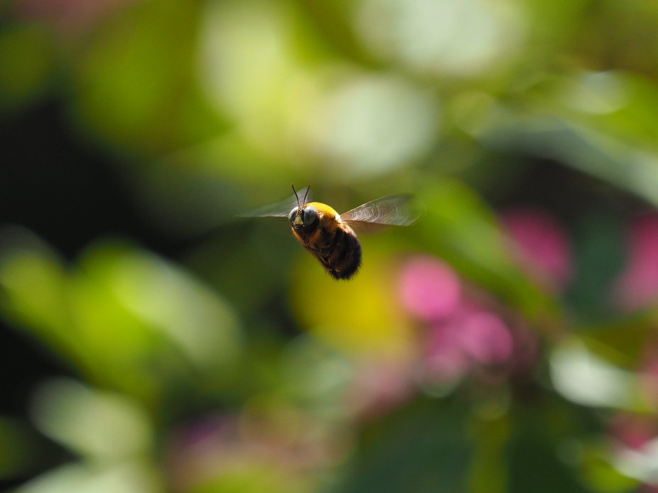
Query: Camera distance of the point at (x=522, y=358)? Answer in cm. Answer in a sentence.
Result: The point at (x=522, y=358) sits 27.8 cm from the camera.
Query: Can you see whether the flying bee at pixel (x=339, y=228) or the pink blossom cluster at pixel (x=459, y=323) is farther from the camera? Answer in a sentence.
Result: Of the pair the flying bee at pixel (x=339, y=228) and the pink blossom cluster at pixel (x=459, y=323), the one farther out is the pink blossom cluster.
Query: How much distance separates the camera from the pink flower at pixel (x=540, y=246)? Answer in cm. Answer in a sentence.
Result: The camera is separated from the pink flower at pixel (x=540, y=246) by 31.3 cm.
